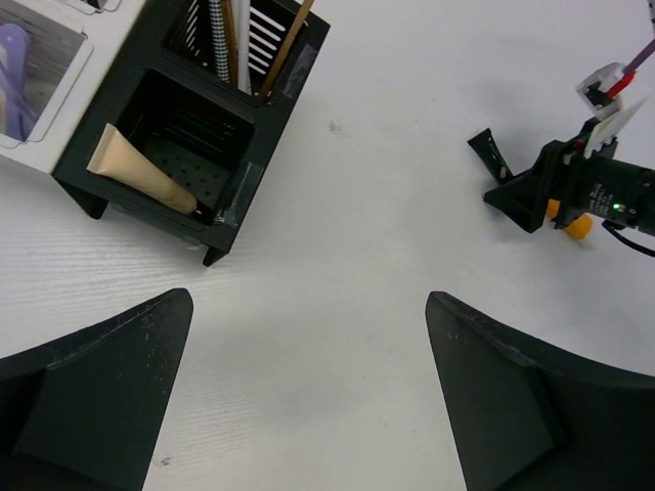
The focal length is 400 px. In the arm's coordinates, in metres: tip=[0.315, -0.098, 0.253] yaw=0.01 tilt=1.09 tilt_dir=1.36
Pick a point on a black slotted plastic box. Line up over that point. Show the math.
Black slotted plastic box: at (206, 132)
Going straight down, the gripper lands at: (218, 309)
Gap right in the image ≈ -0.027 m
Gap up in the image ≈ 0.131 m
Image right, in the arm's axes = (cos(yaw), sin(yaw)) = (cos(0.01), sin(0.01)) = (1.000, 0.010)
Image up, in the arm's axes = (-sin(yaw), cos(yaw)) = (-0.010, 1.000)
Move = gap right × image right + gap up × image up = -0.027 × (1.000, 0.010) + 0.131 × (-0.010, 1.000) = (-0.028, 0.131) m
New position = tip + move = (0.315, -0.098) + (-0.028, 0.131) = (0.287, 0.033) m
Distance to move = √((-0.028)² + 0.131²) = 0.134 m
Lined up before moving (within 0.02 m)? 0.134 ≥ 0.02, so no
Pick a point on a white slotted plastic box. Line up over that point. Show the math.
White slotted plastic box: at (78, 38)
Going straight down, the gripper lands at: (218, 309)
Gap right in the image ≈ -0.107 m
Gap up in the image ≈ 0.157 m
Image right, in the arm's axes = (cos(yaw), sin(yaw)) = (cos(0.01), sin(0.01)) = (1.000, 0.010)
Image up, in the arm's axes = (-sin(yaw), cos(yaw)) = (-0.010, 1.000)
Move = gap right × image right + gap up × image up = -0.107 × (1.000, 0.010) + 0.157 × (-0.010, 1.000) = (-0.109, 0.156) m
New position = tip + move = (0.315, -0.098) + (-0.109, 0.156) = (0.206, 0.058) m
Distance to move = √((-0.109)² + 0.156²) = 0.190 m
Lined up before moving (within 0.02 m)? 0.190 ≥ 0.02, so no
